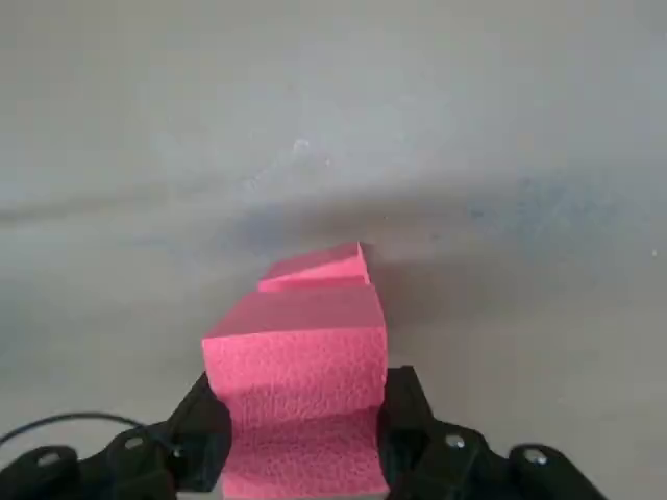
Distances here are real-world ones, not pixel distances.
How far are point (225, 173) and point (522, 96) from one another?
0.204 metres

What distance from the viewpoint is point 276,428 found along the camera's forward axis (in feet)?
0.397

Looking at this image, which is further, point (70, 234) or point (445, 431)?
point (70, 234)

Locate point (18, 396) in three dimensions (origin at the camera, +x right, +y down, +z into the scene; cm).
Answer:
(-24.8, 11.1, 31.2)

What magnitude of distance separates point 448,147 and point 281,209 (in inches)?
4.74

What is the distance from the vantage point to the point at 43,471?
3.36 inches

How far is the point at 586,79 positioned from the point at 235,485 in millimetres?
300

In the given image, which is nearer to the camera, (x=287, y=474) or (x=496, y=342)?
(x=287, y=474)

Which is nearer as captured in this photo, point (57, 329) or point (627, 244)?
point (627, 244)

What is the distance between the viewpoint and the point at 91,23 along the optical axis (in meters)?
0.261

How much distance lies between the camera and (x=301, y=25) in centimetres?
25.8

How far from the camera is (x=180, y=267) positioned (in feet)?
0.948

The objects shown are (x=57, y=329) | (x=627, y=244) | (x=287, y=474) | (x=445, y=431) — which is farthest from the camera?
(x=57, y=329)

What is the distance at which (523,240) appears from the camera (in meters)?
0.279

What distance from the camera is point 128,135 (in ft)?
0.897

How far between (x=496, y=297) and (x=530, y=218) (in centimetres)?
6.0

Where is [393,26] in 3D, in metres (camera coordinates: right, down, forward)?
(0.036, -0.146, 0.256)

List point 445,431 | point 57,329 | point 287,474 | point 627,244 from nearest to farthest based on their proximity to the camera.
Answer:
point 445,431 < point 287,474 < point 627,244 < point 57,329

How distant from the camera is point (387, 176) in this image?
0.898ft

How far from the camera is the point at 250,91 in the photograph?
10.47 inches

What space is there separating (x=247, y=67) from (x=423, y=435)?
0.248m

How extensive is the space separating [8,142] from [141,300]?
14.0 centimetres

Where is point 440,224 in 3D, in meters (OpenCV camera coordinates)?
(0.072, -0.021, 0.279)
